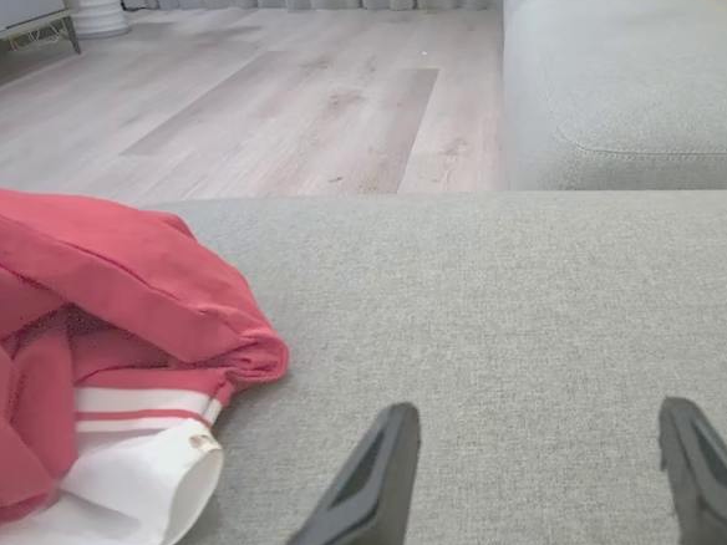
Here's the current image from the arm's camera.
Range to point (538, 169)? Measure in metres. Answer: 0.694
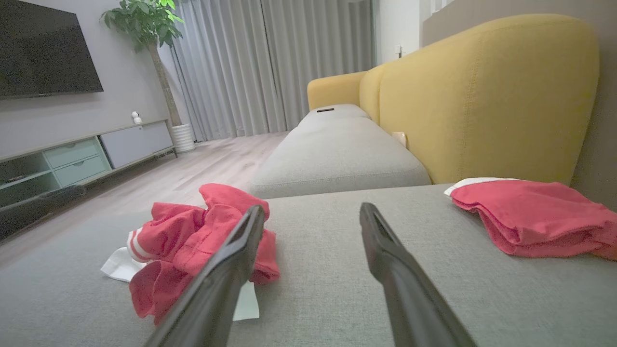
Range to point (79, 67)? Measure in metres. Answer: 2.154
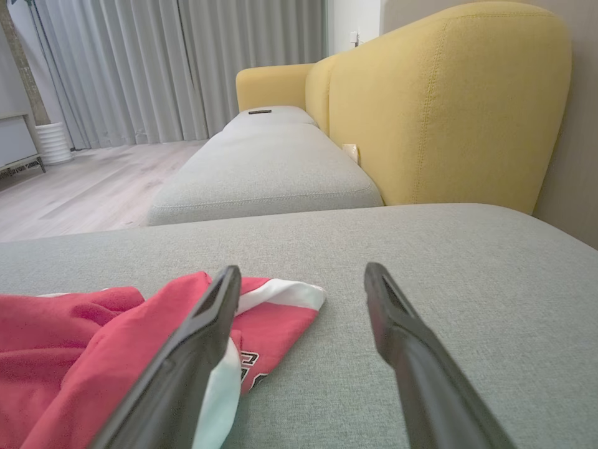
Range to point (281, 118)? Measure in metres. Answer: 1.817
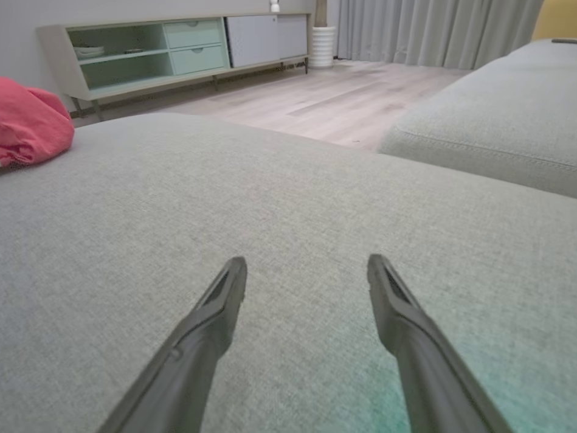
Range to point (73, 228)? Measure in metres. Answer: 0.193
